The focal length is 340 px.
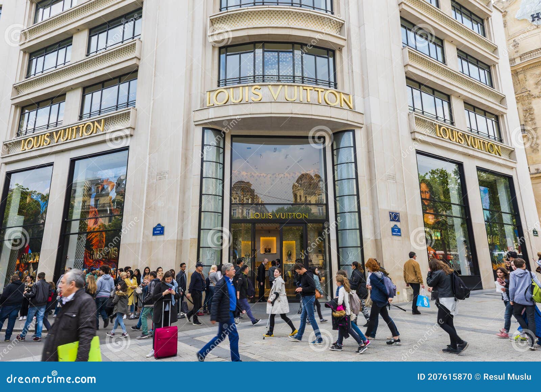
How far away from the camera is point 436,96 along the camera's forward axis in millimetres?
19828

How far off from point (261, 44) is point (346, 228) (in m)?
9.41

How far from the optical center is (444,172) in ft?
62.1

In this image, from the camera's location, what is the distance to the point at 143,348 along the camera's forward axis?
7.32 meters

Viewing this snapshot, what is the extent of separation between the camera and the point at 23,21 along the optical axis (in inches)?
873

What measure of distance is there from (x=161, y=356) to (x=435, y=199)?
1613cm

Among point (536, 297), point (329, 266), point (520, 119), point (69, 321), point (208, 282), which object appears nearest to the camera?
point (69, 321)

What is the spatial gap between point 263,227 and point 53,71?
15785 millimetres

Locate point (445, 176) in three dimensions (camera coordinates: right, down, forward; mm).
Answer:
(9782, -1085, 18938)

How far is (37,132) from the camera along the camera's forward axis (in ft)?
66.4

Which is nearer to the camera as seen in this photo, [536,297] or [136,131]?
[536,297]

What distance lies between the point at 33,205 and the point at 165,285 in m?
16.0

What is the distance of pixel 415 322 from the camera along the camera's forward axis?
31.6 feet

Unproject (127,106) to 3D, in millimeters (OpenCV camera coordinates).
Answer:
(-7339, -4595, 17438)

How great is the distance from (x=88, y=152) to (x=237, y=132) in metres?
8.24

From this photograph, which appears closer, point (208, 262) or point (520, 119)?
point (208, 262)

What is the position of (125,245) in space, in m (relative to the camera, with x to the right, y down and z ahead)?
(-6.43, 2.22, 15.09)

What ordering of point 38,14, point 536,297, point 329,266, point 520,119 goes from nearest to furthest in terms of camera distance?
point 536,297 → point 329,266 → point 38,14 → point 520,119

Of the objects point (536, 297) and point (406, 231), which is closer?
point (536, 297)

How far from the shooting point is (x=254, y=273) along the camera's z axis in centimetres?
1490

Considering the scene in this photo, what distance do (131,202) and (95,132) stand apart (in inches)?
189

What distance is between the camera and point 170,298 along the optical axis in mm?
7766

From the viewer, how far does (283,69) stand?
619 inches
